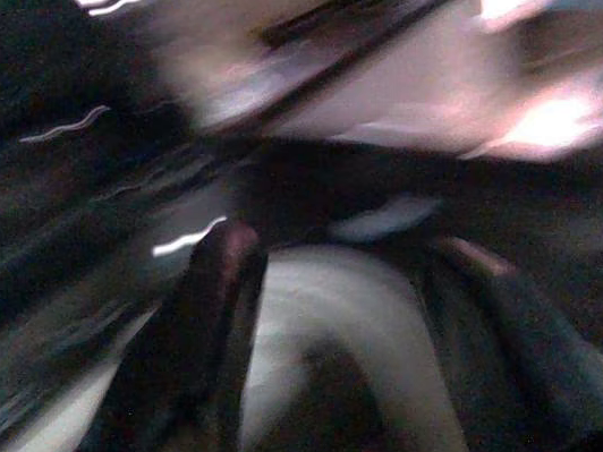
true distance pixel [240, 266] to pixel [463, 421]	47 mm
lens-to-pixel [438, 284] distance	94 mm
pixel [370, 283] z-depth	359 mm
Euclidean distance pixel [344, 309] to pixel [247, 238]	286 mm
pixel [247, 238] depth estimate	92 mm
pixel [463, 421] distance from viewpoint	81 mm
